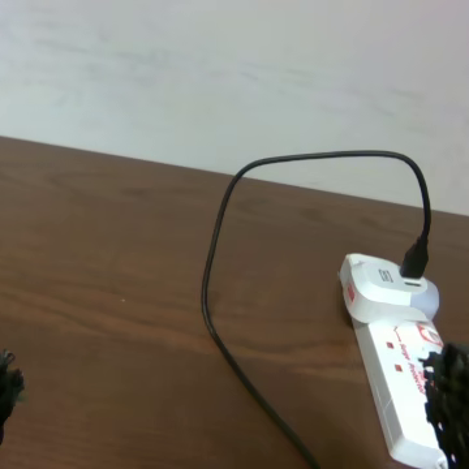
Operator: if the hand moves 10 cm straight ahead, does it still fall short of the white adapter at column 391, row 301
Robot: Yes.
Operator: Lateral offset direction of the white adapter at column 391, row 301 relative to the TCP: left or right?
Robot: right
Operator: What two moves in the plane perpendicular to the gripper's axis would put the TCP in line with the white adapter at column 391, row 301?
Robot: Right 13.8 cm and down 11.4 cm.
